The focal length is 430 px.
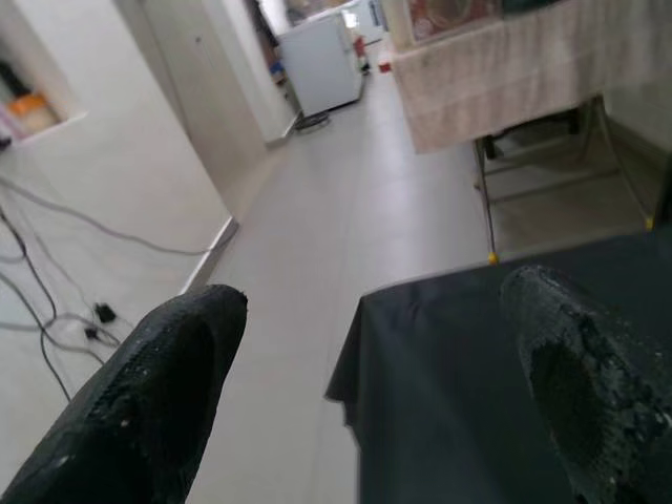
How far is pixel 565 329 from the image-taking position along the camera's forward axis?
74mm

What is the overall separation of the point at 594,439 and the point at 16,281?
4.218 ft

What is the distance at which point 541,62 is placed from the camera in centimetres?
84.6

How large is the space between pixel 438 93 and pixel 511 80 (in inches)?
5.81

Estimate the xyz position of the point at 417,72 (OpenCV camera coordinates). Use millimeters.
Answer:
(168, -364, 884)

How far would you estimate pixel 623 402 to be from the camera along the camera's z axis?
2.44 inches

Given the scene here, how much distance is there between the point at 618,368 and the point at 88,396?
3.05 inches

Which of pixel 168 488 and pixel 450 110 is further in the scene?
pixel 450 110

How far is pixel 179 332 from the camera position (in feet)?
0.243

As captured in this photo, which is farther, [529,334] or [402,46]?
[402,46]

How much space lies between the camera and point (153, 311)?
0.080 m

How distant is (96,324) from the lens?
1.236 m

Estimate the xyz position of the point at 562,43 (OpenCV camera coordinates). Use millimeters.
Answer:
(438, -397, 824)

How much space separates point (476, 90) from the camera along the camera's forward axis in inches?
34.97

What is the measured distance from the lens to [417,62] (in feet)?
2.865

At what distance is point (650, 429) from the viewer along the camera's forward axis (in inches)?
2.30

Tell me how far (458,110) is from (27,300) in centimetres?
112.7

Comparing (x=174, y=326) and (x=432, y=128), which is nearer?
(x=174, y=326)

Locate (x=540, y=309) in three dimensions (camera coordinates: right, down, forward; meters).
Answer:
(0.040, 0.012, 0.083)

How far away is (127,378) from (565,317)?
2.86 inches

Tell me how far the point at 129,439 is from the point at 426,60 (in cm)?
93.2
